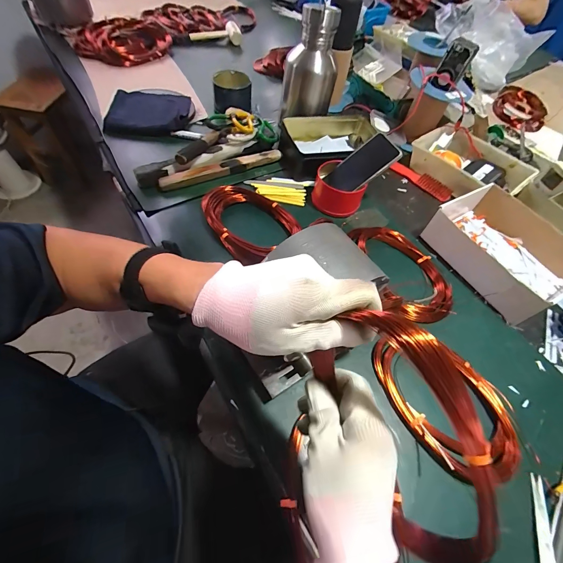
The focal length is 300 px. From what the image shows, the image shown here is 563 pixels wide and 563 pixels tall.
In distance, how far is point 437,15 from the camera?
1170 millimetres

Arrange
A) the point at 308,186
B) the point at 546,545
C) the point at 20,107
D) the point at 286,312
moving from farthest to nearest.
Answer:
1. the point at 20,107
2. the point at 308,186
3. the point at 546,545
4. the point at 286,312

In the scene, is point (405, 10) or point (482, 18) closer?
point (482, 18)

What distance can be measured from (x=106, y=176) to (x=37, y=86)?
1.537 feet

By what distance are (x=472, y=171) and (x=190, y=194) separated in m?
0.667

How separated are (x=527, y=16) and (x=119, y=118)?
5.922ft

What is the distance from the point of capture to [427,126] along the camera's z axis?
788mm

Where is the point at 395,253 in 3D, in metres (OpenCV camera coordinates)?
(0.227, -0.056, 0.604)

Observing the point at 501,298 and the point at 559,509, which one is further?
the point at 501,298

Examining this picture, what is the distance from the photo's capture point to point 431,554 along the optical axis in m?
0.232

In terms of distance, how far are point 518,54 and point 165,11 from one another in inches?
48.97

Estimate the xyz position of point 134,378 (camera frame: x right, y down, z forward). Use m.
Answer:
(-0.244, 0.162, 0.502)

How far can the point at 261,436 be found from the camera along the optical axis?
40.1 cm

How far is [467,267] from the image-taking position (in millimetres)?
566

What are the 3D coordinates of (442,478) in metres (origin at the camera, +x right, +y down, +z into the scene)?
(0.199, 0.243, 0.373)

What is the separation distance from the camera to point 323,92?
0.721 meters

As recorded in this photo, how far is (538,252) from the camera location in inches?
24.13

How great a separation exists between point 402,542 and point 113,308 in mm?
357

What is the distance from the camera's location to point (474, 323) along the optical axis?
0.528 m

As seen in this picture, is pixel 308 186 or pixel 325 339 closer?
pixel 325 339

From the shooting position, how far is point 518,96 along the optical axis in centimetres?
103.8

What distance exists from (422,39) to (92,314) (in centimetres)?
156.6

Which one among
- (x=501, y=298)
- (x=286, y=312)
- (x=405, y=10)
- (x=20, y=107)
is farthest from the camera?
(x=405, y=10)
